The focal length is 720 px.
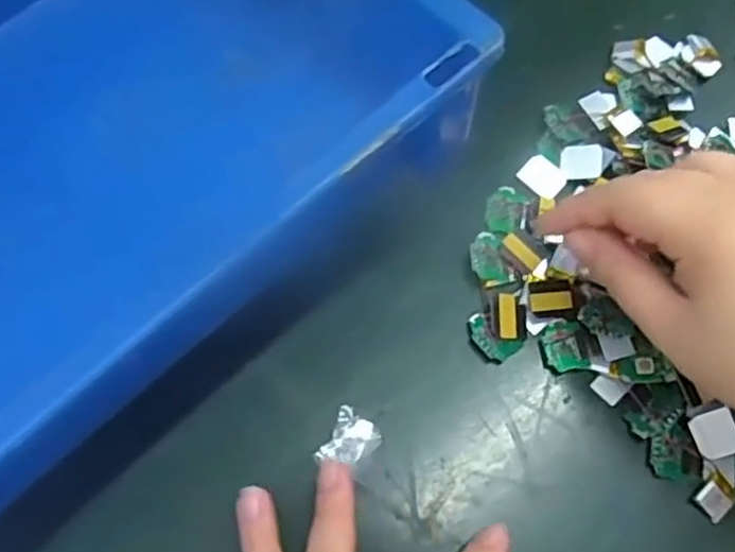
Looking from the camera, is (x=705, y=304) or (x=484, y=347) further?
(x=484, y=347)

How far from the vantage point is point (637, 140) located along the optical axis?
375mm

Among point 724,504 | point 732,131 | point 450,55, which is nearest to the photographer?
point 450,55

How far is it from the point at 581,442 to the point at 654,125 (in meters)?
0.170

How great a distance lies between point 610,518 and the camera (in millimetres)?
319

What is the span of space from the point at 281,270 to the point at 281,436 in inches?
3.02

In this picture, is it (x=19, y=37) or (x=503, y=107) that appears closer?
(x=19, y=37)

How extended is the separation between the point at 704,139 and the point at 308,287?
221mm

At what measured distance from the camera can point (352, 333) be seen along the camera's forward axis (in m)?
0.340

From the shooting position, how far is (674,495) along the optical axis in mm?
316

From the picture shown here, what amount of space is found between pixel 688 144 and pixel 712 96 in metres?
0.045

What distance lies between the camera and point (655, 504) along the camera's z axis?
12.46 inches

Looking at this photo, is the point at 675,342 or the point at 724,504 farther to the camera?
the point at 724,504

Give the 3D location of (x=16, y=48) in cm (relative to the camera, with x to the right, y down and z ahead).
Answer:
(-16.5, -10.7, 33.9)

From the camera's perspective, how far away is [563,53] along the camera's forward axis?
1.331 feet

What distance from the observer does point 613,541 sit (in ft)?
1.036

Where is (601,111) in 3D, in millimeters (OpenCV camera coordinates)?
(125, -88, 386)

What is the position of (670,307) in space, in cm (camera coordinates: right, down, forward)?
(11.4, 1.2, 27.1)

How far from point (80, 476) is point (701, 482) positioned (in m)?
0.272

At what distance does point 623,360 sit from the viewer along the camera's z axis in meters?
0.330

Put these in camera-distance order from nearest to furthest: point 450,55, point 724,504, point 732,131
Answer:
point 450,55 < point 724,504 < point 732,131

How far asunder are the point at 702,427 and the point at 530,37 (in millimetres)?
227

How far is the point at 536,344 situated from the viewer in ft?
1.120
